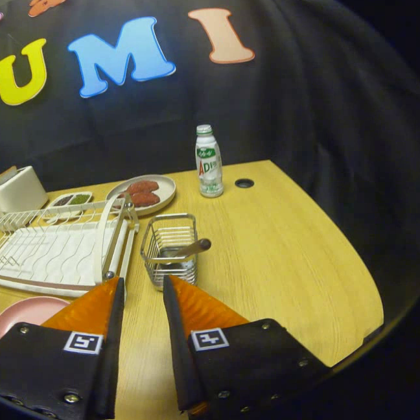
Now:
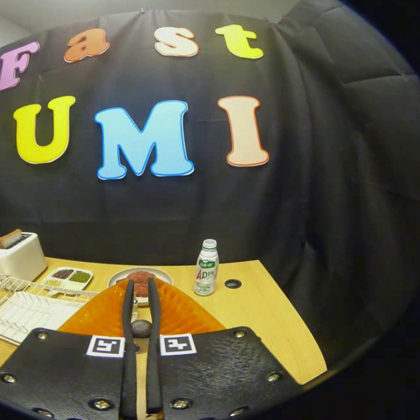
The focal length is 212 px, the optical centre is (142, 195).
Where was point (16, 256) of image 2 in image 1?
[11, 190]
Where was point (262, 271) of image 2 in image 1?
[276, 170]
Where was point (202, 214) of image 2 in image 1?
[197, 113]
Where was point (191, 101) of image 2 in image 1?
[160, 17]
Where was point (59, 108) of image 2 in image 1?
[33, 51]
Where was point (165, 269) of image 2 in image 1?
[167, 175]
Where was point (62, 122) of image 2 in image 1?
[37, 61]
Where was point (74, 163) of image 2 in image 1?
[56, 91]
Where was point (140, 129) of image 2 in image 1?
[113, 46]
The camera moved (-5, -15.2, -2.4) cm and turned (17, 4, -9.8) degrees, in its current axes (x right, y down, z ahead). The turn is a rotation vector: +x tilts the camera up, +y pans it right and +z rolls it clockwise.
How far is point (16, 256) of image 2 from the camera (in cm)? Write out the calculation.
Match in image 1: (11, 190)
Lens distortion: too large to triangulate
Depth ≈ 57.0 cm
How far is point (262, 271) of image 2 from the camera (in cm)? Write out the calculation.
Match in image 1: (276, 170)
Lens distortion: too large to triangulate
Depth ≈ 62.5 cm
